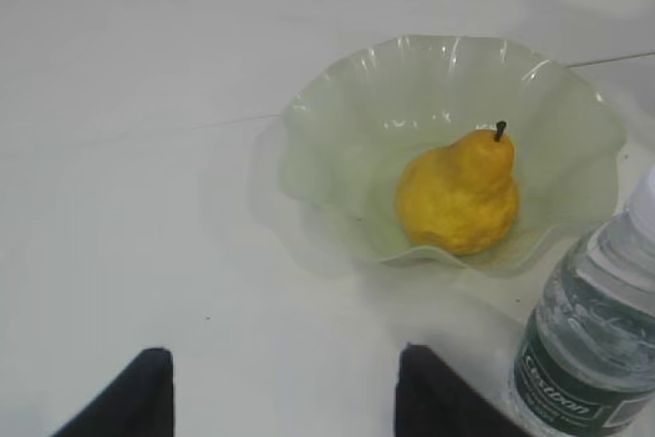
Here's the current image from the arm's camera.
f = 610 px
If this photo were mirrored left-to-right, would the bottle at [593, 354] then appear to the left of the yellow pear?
Yes.
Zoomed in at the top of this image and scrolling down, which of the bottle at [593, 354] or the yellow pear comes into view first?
The yellow pear.
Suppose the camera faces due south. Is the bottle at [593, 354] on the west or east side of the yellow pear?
West.
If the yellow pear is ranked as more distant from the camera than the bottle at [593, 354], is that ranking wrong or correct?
Correct.
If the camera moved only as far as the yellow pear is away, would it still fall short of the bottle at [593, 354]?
No.
